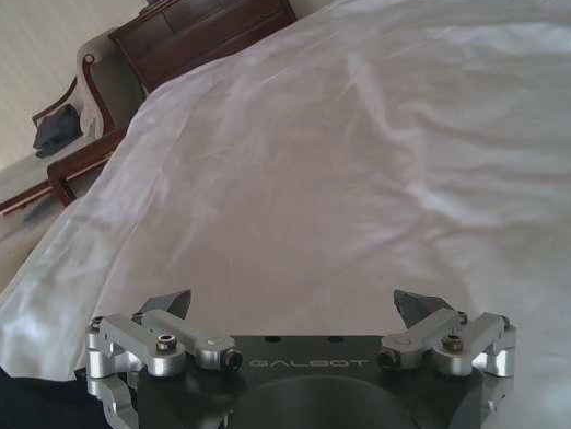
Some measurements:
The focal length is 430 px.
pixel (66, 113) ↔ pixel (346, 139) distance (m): 3.1
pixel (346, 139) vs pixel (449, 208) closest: pixel (449, 208)
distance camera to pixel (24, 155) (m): 3.7
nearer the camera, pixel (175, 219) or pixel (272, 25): pixel (175, 219)
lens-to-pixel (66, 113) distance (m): 3.1
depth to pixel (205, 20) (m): 2.7
